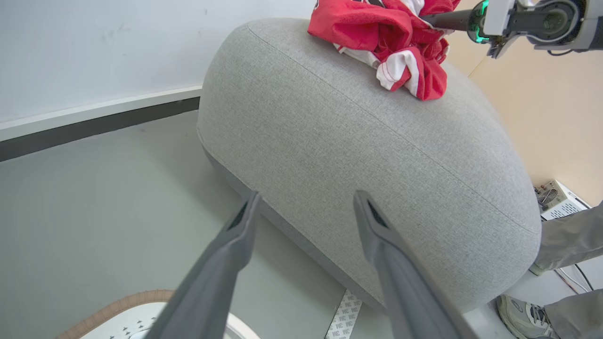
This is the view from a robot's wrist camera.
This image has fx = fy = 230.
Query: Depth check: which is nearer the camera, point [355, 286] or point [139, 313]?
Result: Point [139, 313].
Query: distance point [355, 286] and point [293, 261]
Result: 136 mm.
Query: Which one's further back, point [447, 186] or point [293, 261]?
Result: Point [293, 261].
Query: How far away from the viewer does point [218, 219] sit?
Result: 464 mm.
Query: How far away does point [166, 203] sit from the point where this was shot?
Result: 440 mm.
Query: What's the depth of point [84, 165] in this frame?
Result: 416 mm.
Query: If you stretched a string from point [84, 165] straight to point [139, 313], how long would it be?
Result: 361 mm.
